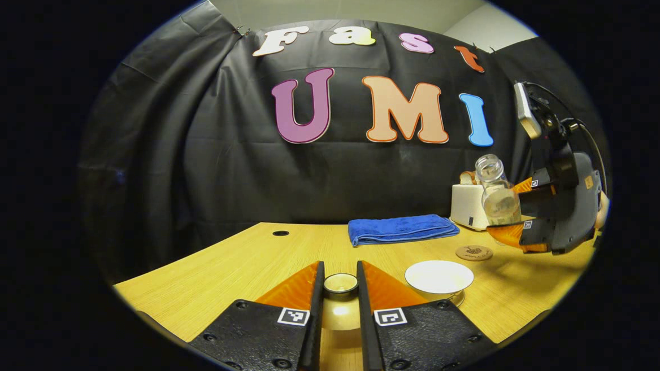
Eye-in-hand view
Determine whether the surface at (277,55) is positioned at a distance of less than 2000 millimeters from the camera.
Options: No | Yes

Yes

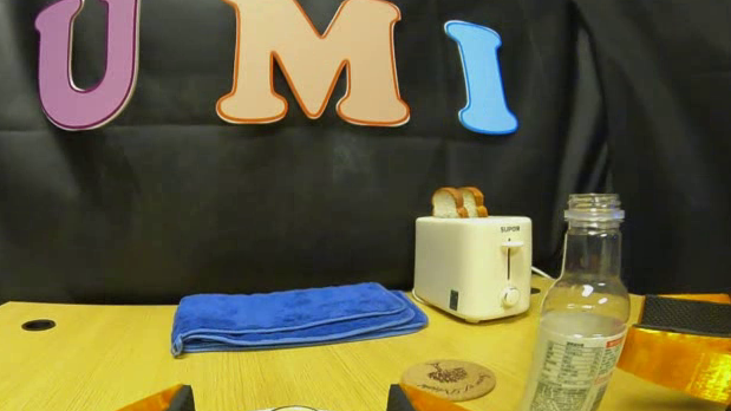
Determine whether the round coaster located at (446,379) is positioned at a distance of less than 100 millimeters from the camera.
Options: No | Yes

No

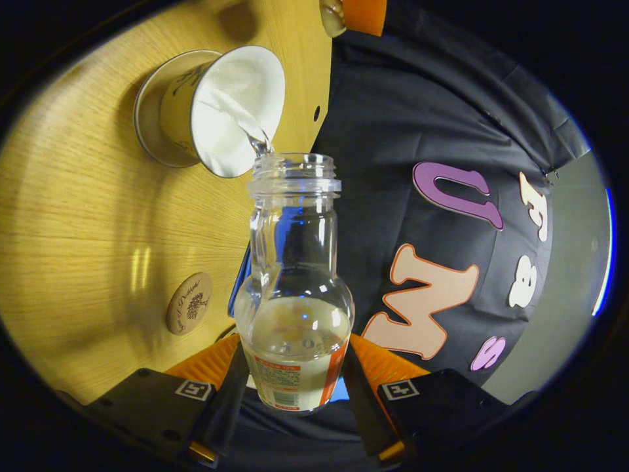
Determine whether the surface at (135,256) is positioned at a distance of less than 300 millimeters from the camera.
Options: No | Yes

Yes

